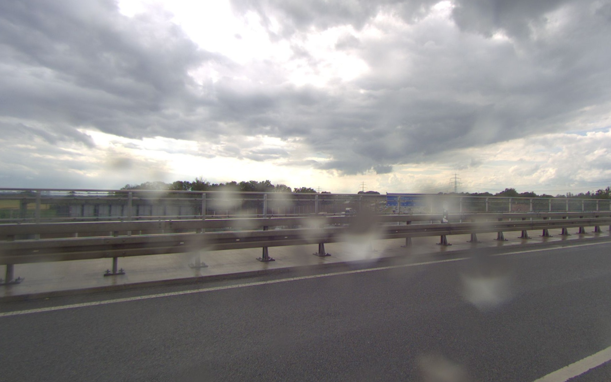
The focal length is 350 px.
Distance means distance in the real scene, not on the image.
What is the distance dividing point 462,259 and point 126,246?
21.9 ft

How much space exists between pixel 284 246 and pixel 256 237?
5.38 ft

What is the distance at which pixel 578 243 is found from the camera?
1027cm

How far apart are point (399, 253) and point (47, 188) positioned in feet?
26.5

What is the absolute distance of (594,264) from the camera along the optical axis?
7276 millimetres

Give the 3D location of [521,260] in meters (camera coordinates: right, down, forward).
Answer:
(4.85, 1.50, 7.66)

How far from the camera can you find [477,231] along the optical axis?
12.0m

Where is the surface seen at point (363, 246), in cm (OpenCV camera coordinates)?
(139, 127, 827)

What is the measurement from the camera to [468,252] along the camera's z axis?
8.31 metres

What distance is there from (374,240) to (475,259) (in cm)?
278

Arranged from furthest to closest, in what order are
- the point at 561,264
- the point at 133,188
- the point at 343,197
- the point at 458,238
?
the point at 343,197
the point at 458,238
the point at 133,188
the point at 561,264

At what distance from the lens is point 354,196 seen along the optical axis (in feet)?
40.3

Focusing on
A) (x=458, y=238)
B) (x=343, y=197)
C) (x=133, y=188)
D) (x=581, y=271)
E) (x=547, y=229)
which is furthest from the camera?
(x=547, y=229)

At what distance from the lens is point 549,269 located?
677 cm

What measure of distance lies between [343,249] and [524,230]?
748 cm

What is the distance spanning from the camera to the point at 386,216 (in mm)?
8569

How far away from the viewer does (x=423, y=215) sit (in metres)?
9.18

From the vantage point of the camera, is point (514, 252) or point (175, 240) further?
point (514, 252)

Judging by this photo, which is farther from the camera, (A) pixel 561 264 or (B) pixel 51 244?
(A) pixel 561 264

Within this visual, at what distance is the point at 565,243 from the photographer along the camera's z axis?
33.2 ft

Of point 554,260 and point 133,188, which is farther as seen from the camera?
point 133,188

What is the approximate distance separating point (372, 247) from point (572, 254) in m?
4.96

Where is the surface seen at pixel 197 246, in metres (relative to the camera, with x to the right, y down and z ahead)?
(-1.87, 0.92, 6.11)
